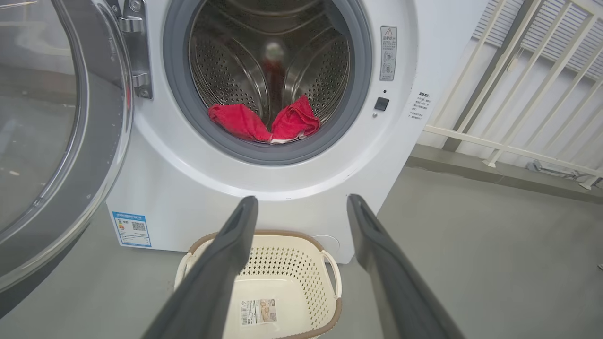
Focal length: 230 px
Work out how far the cream basket @ [282, 283] is from the camera's viewpoint.
A) 28.1 centimetres
B) 56.0 centimetres
Answer: B
Distance from camera: which is greater, point [322, 232] or point [520, 233]?
A) point [322, 232]
B) point [520, 233]
Answer: B
How much greater is the camera distance to point [499, 263] than to point [50, 280]?
A) 18.1 centimetres
B) 68.4 centimetres
C) 35.2 centimetres
D) 9.3 centimetres
Answer: C
is the camera less than 20 centimetres away from the white washing machine @ [282, 188]
A) No
B) Yes
Answer: A
